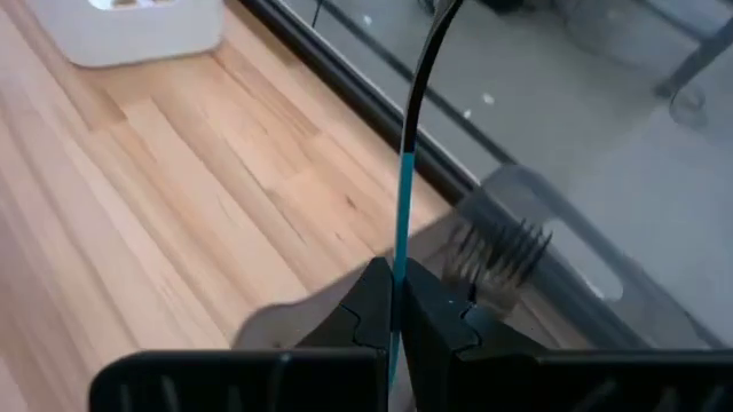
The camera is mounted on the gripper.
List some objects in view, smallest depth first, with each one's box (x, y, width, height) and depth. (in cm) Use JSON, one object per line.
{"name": "metal fork", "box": [442, 220, 110, 99], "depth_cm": 24.9}
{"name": "white plastic basket", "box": [26, 0, 198, 68], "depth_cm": 27.2}

